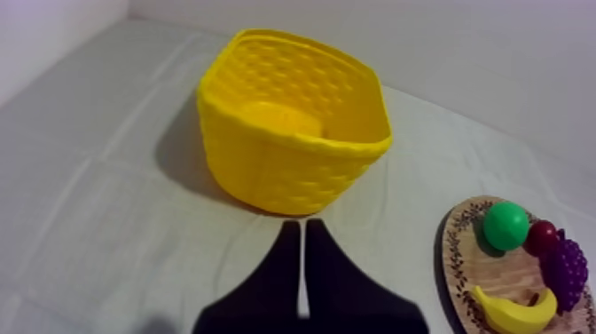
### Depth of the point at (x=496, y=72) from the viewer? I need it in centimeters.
~65.9 centimeters

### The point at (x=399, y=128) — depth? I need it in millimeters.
~600 millimeters

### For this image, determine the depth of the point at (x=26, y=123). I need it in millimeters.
~339 millimeters

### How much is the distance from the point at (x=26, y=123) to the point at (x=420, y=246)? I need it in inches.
~20.8 inches

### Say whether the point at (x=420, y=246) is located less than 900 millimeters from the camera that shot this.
yes

